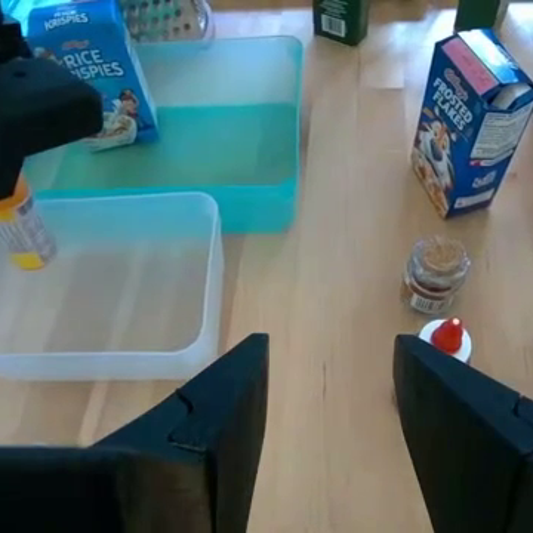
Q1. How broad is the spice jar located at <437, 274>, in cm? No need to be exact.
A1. 4 centimeters

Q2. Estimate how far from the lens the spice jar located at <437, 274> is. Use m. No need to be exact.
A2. 0.32 meters

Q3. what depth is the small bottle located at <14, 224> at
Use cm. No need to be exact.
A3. 32 centimeters

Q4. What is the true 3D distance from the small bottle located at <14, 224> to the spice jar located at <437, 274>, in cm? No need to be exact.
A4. 28 centimeters

